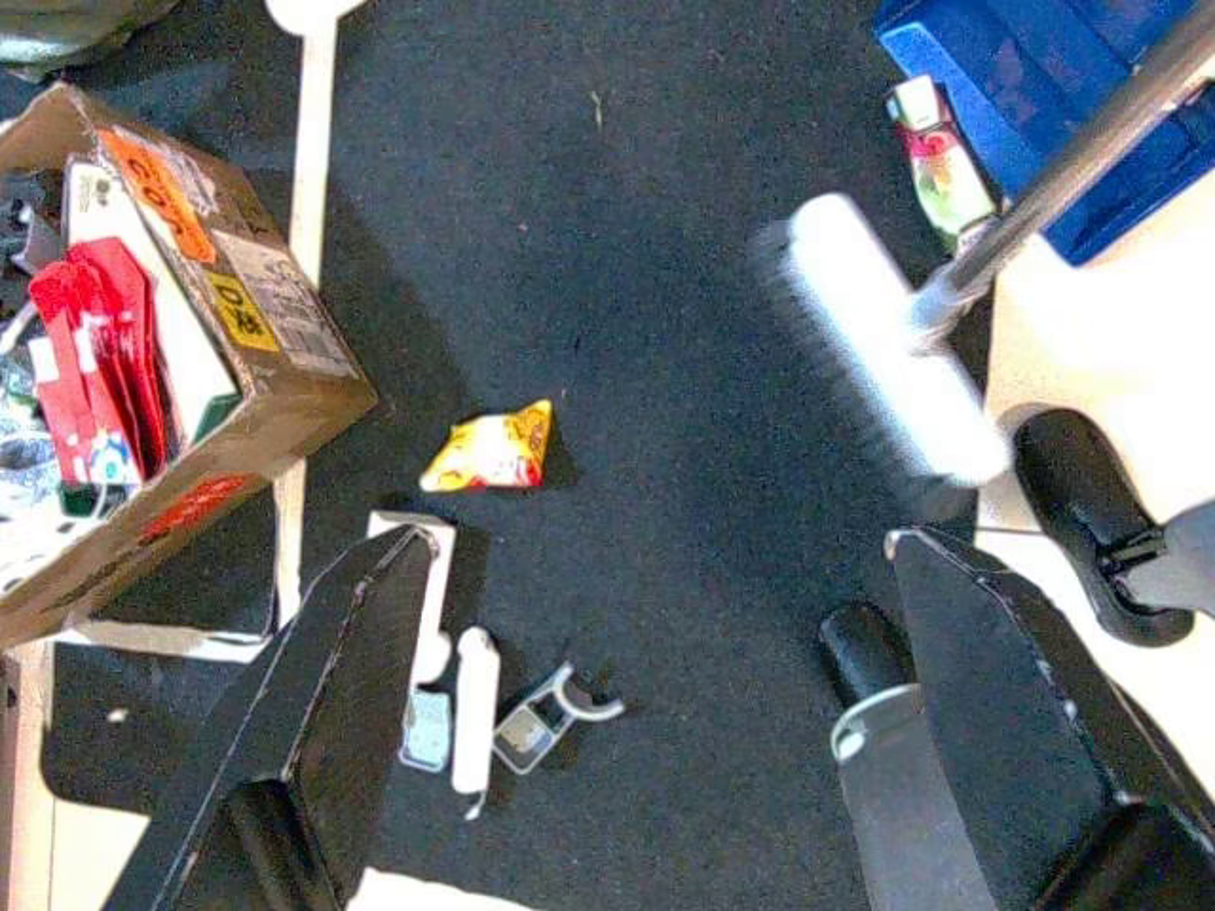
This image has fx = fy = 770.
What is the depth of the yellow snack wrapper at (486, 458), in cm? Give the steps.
Actual span ≈ 6.2 cm
Endpoints: (484, 417), (488, 487)
Apparent span = sqrt((488 - 484)^2 + (487 - 417)^2) = 70 px
Distance from the camera = focal length * actual span / apparent span = 770 * 6.2 / 70 = 68.2 cm
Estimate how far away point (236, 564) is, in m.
0.78
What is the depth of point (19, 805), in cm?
86.0
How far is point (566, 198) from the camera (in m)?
0.70
